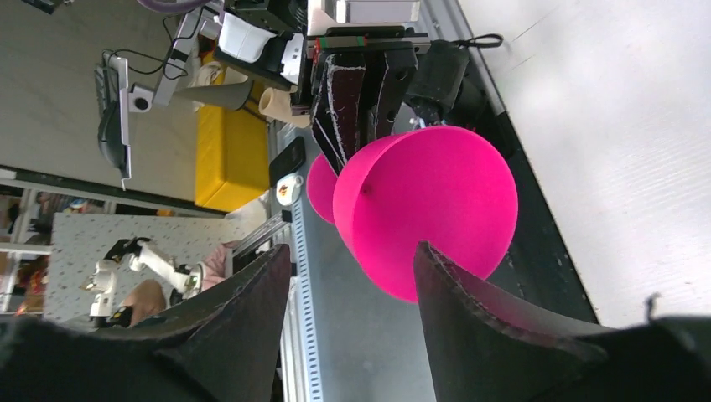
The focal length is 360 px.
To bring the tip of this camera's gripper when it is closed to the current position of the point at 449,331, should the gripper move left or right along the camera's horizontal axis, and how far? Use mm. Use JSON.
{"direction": "right", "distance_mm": 26}

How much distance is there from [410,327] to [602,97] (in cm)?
38.0

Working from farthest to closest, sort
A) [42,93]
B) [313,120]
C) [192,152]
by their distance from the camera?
[192,152] > [42,93] > [313,120]

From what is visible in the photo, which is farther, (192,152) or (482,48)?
(192,152)

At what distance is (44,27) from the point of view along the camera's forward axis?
87.76 inches

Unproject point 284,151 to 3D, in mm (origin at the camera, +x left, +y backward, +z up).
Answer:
(174, -879, 129)

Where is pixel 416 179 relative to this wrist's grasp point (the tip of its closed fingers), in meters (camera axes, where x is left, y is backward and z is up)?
(-0.034, -0.047, 0.031)

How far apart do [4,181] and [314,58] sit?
96.88 inches

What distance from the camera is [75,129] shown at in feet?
7.099

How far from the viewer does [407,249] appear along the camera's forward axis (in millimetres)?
201

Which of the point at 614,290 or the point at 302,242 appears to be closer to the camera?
the point at 614,290

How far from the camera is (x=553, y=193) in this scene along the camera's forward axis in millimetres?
419

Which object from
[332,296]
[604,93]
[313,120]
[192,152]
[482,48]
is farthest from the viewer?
[192,152]

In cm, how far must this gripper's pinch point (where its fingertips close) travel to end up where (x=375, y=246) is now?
4.7

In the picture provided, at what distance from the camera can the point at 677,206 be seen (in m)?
0.336

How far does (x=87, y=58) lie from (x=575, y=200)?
294.0 cm

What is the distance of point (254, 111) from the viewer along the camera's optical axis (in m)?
2.532

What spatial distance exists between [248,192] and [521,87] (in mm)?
2210

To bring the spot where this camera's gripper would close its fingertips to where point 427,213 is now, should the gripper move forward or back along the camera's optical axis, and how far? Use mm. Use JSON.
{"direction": "forward", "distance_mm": 52}

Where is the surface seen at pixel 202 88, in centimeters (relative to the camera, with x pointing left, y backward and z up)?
(89.1, -208.6, 67.2)

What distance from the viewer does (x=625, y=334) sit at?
0.125ft

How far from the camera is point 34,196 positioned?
6.676 ft

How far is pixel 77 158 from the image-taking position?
2.122 metres

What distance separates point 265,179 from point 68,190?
1.128 metres

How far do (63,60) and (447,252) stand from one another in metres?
2.917

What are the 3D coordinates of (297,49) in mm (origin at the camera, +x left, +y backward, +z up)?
(82, -502, 215)

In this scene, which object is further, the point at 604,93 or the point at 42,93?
the point at 42,93
